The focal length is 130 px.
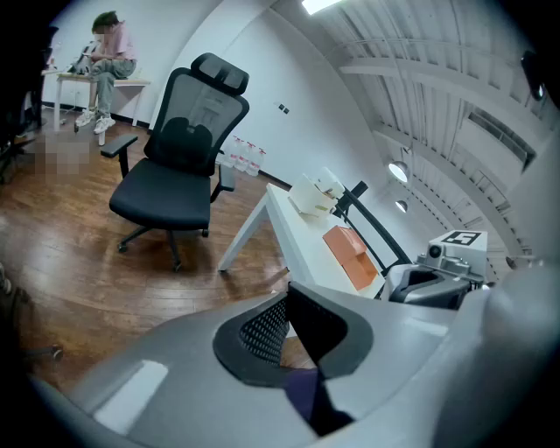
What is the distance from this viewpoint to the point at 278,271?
4.014 ft

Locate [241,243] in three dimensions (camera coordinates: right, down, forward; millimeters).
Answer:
(-234, 123, 742)

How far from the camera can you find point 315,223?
1.982 ft

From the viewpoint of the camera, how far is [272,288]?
105.8cm

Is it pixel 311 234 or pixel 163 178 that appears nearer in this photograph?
pixel 311 234

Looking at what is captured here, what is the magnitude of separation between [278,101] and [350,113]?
5.336 feet

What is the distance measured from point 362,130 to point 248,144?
108.21 inches

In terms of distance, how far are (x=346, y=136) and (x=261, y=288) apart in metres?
3.38

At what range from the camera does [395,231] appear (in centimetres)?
341.0

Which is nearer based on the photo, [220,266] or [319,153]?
[220,266]

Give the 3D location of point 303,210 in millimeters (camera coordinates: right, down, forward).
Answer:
(88, -51, 544)

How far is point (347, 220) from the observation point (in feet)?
4.50

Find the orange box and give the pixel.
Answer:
[351,249]

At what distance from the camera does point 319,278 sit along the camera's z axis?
0.35m

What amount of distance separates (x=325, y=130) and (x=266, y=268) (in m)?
2.82

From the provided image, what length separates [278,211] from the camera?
490mm

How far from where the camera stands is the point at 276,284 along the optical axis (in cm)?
110.4

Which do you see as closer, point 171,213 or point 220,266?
point 171,213
